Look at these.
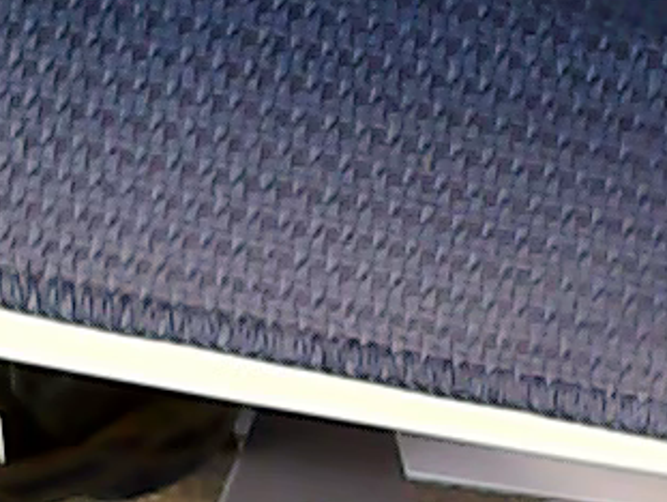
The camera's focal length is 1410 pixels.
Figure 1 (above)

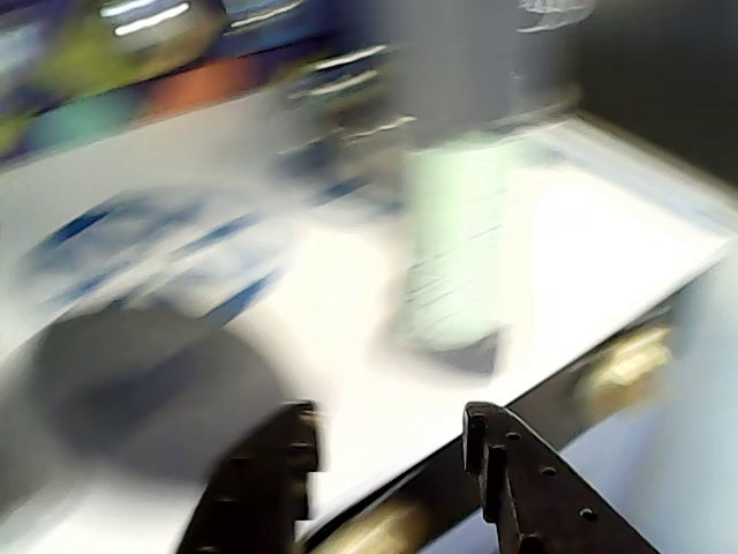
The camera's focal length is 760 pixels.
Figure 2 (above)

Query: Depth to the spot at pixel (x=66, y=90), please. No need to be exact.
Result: 13 in
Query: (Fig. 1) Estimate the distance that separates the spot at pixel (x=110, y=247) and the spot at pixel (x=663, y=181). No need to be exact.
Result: 4 in
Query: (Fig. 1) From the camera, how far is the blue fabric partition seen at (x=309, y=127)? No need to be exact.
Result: 11 in
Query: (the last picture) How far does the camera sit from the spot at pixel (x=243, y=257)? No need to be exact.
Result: 10 in
